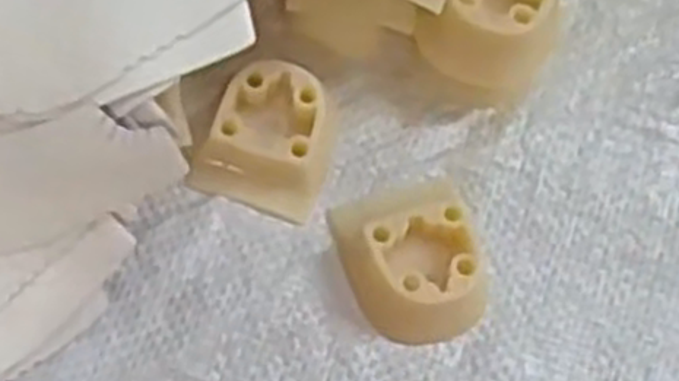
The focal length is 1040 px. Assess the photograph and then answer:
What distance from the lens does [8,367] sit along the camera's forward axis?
0.27 meters

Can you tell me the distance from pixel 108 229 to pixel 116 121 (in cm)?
3.1

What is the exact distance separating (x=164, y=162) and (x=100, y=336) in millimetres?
66

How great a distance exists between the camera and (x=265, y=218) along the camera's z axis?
1.018ft

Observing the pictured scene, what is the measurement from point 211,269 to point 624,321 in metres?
0.12

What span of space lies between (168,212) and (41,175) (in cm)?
5.7

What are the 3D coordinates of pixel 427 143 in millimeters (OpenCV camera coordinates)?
(26, -14, 325)

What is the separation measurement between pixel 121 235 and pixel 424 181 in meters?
0.10

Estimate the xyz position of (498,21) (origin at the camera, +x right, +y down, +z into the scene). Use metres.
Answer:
(0.043, -0.047, 0.306)

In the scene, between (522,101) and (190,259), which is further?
(522,101)

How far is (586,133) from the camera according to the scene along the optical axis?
1.088 ft

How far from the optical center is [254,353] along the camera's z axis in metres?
0.29

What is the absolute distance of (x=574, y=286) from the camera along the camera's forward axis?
31.4 cm

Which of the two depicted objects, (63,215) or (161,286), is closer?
(63,215)

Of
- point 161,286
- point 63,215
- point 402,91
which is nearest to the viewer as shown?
point 63,215

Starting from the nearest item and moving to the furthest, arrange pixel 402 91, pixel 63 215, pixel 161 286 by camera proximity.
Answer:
1. pixel 63 215
2. pixel 161 286
3. pixel 402 91

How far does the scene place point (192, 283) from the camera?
29.8cm

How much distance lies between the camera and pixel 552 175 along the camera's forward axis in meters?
0.33

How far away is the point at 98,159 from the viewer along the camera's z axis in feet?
0.83

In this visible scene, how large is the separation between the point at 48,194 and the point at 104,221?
0.02 m

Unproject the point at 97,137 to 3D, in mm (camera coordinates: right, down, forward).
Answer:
(-59, -13, 250)

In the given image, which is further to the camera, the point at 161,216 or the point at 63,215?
the point at 161,216

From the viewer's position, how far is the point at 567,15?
0.35m
